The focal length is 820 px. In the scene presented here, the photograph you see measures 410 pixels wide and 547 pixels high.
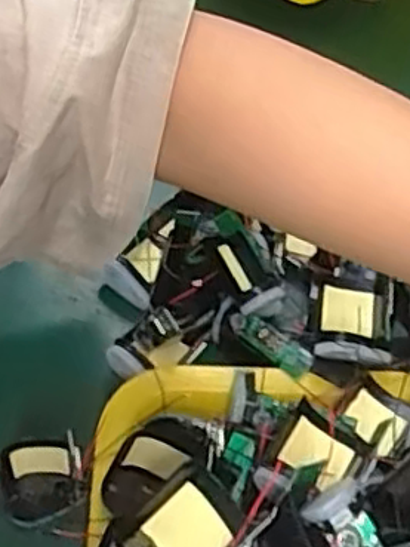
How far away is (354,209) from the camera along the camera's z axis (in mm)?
266

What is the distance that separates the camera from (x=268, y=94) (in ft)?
0.868

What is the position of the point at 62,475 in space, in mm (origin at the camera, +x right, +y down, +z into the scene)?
(-64, 90, 382)

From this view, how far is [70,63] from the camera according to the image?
0.824ft

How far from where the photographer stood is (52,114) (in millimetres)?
254

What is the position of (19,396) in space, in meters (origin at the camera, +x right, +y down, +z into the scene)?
(-0.094, 0.061, 0.423)

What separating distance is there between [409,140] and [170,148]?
79 mm

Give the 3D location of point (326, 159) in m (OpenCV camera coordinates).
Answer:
(0.039, -0.037, 0.262)

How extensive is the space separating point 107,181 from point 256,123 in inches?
2.34

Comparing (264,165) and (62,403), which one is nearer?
(264,165)

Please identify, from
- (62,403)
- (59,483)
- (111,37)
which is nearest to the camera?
(111,37)

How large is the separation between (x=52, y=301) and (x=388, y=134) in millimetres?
240

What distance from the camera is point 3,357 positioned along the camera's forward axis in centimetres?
43.0

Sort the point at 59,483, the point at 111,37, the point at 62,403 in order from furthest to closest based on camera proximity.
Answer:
the point at 62,403 > the point at 59,483 > the point at 111,37

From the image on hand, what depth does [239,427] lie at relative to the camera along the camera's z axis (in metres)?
0.359

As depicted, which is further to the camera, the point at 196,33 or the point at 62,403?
the point at 62,403

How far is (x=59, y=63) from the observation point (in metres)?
0.250

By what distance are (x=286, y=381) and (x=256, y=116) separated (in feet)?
0.528

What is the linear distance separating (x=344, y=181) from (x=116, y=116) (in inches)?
3.10

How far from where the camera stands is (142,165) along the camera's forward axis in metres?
0.284

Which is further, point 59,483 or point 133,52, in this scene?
point 59,483

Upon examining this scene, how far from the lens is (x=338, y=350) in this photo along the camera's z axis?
0.383 metres

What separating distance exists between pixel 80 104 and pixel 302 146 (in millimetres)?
73
